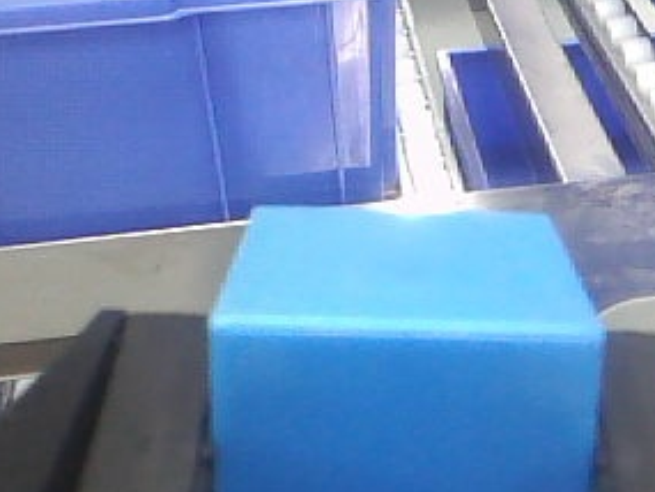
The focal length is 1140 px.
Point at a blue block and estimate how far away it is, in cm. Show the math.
Location: (407, 359)
Edges: (214, 435), (594, 435)
Apparent span = 594 - 214 = 380 px
Physical span: about 3.4 cm
Distance from the camera = focal length * physical span / apparent span = 1140 * 3.4 / 380 = 10.2 cm
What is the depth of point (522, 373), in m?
0.099
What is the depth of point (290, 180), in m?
0.611
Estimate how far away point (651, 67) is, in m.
0.775
